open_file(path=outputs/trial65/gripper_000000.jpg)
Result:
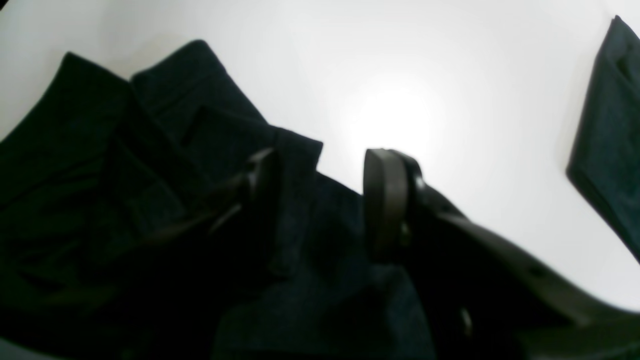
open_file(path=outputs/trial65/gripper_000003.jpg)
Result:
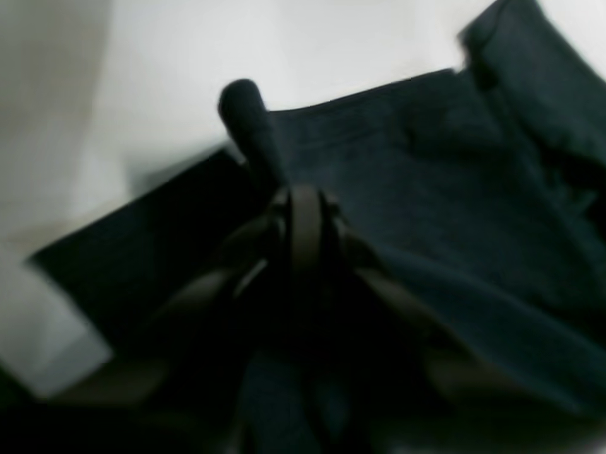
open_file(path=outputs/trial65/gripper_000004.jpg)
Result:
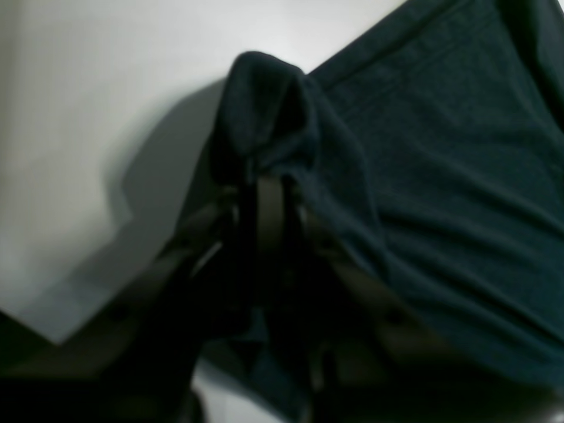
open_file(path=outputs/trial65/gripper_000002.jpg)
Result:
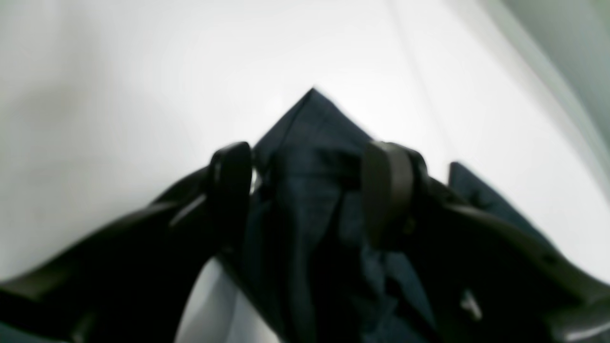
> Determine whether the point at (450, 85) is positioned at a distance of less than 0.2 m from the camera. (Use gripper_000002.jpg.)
No.
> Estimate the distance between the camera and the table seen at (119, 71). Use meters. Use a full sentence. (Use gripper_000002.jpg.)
The camera is separated from the table seen at (119, 71) by 0.160 m.
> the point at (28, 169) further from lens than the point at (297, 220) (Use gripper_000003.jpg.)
Yes.
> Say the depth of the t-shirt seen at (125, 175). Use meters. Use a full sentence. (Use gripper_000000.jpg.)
The distance from the camera to the t-shirt seen at (125, 175) is 0.135 m.
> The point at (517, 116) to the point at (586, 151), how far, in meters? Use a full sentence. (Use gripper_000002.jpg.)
The direct distance between the point at (517, 116) and the point at (586, 151) works out to 0.194 m.
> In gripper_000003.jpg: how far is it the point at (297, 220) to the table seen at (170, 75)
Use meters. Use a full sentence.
Measured point to point, the point at (297, 220) and the table seen at (170, 75) are 0.131 m apart.
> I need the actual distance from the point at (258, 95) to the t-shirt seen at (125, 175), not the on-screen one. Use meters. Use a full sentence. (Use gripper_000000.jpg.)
The t-shirt seen at (125, 175) lies at a distance from the point at (258, 95) of about 0.081 m.
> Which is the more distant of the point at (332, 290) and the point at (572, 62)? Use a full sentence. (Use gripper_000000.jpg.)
Of the point at (332, 290) and the point at (572, 62), the more distant from the viewpoint is the point at (572, 62).
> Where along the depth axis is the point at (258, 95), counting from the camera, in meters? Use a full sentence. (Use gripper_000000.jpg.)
The point at (258, 95) lies at roughly 0.157 m from the camera.
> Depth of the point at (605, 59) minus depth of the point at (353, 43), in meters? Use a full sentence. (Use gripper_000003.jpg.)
The camera's distance to the point at (605, 59) is greater than its distance to the point at (353, 43) by 0.092 m.
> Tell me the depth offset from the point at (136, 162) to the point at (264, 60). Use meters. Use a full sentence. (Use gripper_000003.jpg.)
The difference in camera distance, the point at (264, 60) minus the point at (136, 162), is 0.035 m.
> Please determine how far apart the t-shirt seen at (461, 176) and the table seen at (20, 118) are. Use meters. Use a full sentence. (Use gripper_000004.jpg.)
The 3D distance between the t-shirt seen at (461, 176) and the table seen at (20, 118) comes to 0.242 m.
